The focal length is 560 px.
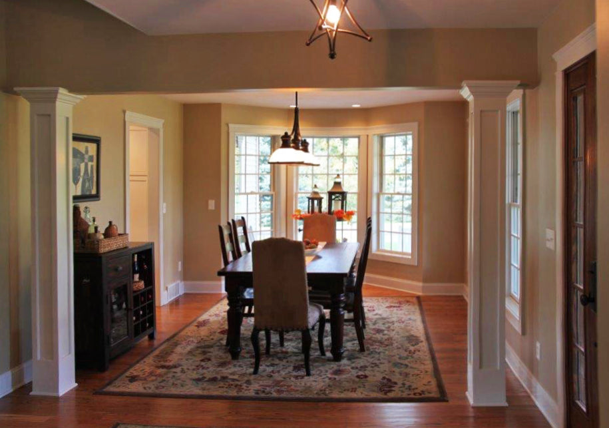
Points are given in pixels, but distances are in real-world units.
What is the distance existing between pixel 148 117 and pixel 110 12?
9.38ft

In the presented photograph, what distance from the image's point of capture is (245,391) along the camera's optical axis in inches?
155

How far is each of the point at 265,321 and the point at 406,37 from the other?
2.25m

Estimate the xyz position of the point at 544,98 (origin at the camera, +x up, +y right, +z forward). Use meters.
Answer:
(0.73, 1.51, 3.51)

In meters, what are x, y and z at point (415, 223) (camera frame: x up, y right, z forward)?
(-0.13, 1.48, 7.46)

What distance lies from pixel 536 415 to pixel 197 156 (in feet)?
17.1

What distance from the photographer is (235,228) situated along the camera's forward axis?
5.67 m

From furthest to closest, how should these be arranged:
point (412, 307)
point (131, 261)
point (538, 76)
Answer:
point (412, 307) → point (131, 261) → point (538, 76)

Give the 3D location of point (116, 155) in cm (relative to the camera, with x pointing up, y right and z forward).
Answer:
(57, -184, 548)

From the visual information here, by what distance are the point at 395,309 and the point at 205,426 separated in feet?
11.5

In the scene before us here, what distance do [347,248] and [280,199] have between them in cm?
231

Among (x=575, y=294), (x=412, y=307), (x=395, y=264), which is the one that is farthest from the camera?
(x=395, y=264)

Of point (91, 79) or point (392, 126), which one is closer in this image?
point (91, 79)

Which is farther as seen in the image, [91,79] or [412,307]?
[412,307]

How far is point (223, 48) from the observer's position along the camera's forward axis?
382 cm

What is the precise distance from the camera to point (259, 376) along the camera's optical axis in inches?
167

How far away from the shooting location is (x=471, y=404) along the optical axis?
3662mm

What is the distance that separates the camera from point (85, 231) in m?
4.37

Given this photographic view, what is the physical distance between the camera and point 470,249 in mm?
3713

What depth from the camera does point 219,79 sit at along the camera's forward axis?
382cm

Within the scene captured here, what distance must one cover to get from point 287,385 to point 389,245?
4.21m

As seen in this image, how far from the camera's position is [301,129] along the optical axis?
26.5 ft
